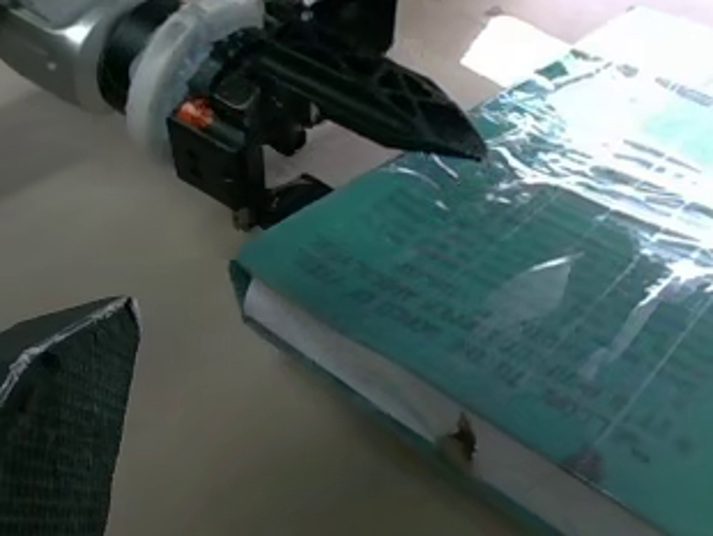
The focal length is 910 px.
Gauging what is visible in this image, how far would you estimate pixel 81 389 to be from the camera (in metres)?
0.086

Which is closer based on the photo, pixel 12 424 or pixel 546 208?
pixel 12 424

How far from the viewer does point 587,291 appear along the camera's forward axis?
0.238 meters

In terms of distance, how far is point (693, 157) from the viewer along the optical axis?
0.943 feet

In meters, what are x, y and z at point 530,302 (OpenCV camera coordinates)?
(0.045, 0.009, 0.234)

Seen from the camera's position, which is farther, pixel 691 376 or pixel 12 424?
pixel 691 376

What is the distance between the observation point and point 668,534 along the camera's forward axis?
0.610ft

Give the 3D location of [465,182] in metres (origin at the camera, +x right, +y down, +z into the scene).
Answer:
(0.033, -0.026, 0.271)

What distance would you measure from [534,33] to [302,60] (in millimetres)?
195

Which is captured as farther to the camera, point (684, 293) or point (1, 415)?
point (684, 293)

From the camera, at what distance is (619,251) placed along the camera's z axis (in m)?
0.250

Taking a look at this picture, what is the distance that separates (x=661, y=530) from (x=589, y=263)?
81 mm

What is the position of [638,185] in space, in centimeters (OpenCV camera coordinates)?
(8.6, -2.5, 27.4)

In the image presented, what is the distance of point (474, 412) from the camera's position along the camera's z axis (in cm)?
20.9

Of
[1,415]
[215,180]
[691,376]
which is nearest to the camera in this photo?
[1,415]

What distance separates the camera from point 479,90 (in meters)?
0.385

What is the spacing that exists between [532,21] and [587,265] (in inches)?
9.16

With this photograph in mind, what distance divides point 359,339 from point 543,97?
0.433 feet

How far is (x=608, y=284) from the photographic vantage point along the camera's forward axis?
0.788 ft

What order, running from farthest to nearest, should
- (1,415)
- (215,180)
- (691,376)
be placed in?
(215,180)
(691,376)
(1,415)

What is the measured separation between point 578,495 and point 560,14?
31.0 cm

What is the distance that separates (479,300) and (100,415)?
15.5 centimetres

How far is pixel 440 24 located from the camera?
1.424ft
